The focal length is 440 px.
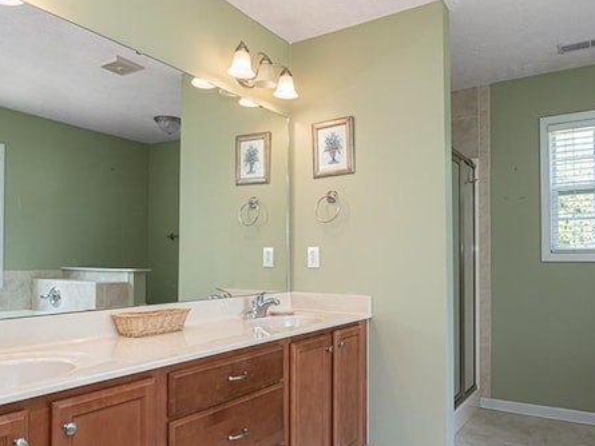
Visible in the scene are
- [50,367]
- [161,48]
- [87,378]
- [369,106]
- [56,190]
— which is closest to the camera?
[87,378]

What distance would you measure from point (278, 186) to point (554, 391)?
7.99 ft

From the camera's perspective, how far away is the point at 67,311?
171 centimetres

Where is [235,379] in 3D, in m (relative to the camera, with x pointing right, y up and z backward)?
(-0.22, -0.58, -1.62)

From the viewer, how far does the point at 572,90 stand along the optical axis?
305cm

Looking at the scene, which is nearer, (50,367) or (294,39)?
(50,367)

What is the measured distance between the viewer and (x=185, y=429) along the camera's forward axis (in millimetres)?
1427

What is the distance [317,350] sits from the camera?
203 centimetres

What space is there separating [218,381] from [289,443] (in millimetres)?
544

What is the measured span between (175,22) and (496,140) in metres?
2.42

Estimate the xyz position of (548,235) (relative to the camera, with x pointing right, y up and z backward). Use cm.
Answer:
(184, -9, -309)

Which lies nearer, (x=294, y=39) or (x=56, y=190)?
(x=56, y=190)

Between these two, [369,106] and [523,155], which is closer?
[369,106]

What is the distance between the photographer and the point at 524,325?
3131 mm

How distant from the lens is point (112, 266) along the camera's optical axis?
1925 mm

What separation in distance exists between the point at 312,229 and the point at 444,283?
0.86m

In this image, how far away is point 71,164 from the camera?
5.96ft

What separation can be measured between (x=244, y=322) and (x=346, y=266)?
671mm

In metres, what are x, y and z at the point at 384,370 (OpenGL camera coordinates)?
(0.48, -0.81, -2.36)

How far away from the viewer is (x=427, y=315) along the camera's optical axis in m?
2.24

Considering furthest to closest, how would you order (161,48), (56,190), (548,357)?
(548,357), (161,48), (56,190)

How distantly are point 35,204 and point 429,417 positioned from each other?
2013mm

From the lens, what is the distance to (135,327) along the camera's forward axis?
179 cm
